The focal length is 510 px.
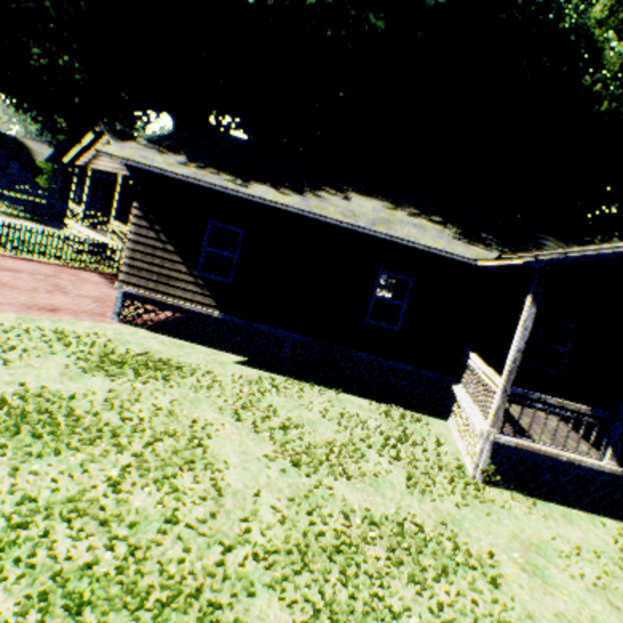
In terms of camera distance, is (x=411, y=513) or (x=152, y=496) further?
(x=411, y=513)

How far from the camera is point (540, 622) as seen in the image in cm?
570

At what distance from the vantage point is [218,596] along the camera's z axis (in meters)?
5.19

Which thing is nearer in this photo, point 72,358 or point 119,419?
point 119,419

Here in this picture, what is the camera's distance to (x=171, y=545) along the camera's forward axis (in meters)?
5.90

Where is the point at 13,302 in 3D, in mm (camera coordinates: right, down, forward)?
(-7796, -143, 15073)

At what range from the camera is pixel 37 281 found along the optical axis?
61.2ft

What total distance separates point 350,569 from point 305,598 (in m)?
0.93

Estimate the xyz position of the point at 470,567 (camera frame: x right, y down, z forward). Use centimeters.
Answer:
(220, 355, 659)

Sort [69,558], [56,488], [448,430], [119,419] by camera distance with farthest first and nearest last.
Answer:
[448,430]
[119,419]
[56,488]
[69,558]

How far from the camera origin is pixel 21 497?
20.4 feet

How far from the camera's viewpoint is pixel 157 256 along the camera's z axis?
15.5m

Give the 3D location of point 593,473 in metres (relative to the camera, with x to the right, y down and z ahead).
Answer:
(5.76, 3.32, 9.50)

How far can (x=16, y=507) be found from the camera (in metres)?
6.06

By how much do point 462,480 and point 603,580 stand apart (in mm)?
3169

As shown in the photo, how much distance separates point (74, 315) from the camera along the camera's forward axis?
50.2 feet

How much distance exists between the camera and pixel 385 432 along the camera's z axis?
38.1ft

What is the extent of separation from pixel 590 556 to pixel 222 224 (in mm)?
12088

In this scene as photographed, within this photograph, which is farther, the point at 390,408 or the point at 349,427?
the point at 390,408

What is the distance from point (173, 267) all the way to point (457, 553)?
37.4ft

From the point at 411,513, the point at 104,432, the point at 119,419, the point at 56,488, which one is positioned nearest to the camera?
the point at 56,488

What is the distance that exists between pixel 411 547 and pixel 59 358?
27.2ft

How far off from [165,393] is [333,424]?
11.6ft
